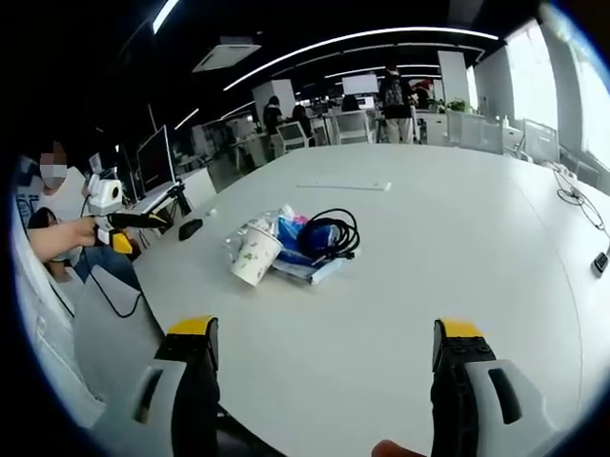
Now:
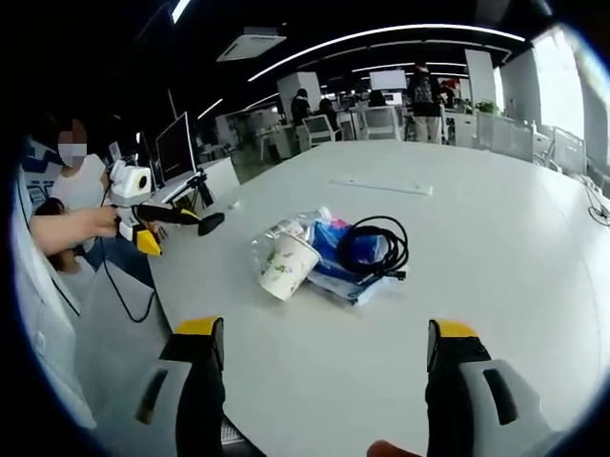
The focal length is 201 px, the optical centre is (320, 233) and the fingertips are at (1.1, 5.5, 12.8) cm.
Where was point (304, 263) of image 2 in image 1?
[268, 251]
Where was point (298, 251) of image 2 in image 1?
[263, 241]
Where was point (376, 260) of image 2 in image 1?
[328, 245]
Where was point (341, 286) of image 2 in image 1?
[301, 269]
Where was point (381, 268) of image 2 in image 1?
[333, 250]
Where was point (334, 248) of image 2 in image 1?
[295, 239]
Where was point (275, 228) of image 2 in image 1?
[245, 225]
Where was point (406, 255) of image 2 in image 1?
[357, 239]
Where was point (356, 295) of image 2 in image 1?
[312, 274]
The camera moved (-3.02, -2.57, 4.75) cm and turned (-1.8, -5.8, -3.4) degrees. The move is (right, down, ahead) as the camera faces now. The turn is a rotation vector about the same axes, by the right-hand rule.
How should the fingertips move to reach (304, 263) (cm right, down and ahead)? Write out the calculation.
Match in image 1: (268, 251)
Lens distortion: small
With the camera's turn undone = (268, 251) rotated by (1.8, 5.8, 3.4) degrees = (289, 242)
Shift in y = 242 - 263 = -21 px
Pixels from centre = 242 - 233 = 9 px
Depth = (focal length × move down - pixels from centre × move ahead) / shift = (201 × (-2.57) - 9 × 4.75) / (-21) = (-516.57 - 42.75) / (-21) = -559.32 / (-21) = 26.6 cm
Right of the camera = (x - centre x) × depth / focal length = (304 - 320) × 26.6 / 201 = -2.1 cm
Down from the camera = (y - centre y) × depth / focal length = (263 - 233) × 26.6 / 201 = 4.0 cm
Offset = (right, down, depth) - fingertips = (-2.1, 4.0, 26.6) - (1.1, 5.5, 12.8) = (-3.2, -1.5, 13.8) cm
Between the fingers? no
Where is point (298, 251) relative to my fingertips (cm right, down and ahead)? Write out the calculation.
Match in image 1: (263, 241)
Lens distortion: small
With the camera's turn undone = (263, 241) rotated by (1.8, 5.8, 3.4) degrees = (284, 232)
Shift in y = 232 - 251 = -19 px
Pixels from centre = 232 - 233 = -1 px
Depth = (focal length × move down - pixels from centre × move ahead) / shift = (201 × (-2.57) - (-1) × 4.75) / (-19) = (-516.57 - (-4.75)) / (-19) = -511.82 / (-19) = 26.9 cm
Right of the camera = (x - centre x) × depth / focal length = (298 - 320) × 26.9 / 201 = -2.9 cm
Down from the camera = (y - centre y) × depth / focal length = (251 - 233) × 26.9 / 201 = 2.4 cm
Offset = (right, down, depth) - fingertips = (-2.9, 2.4, 26.9) - (1.1, 5.5, 12.8) = (-4.0, -3.1, 14.1) cm
Between the fingers? no
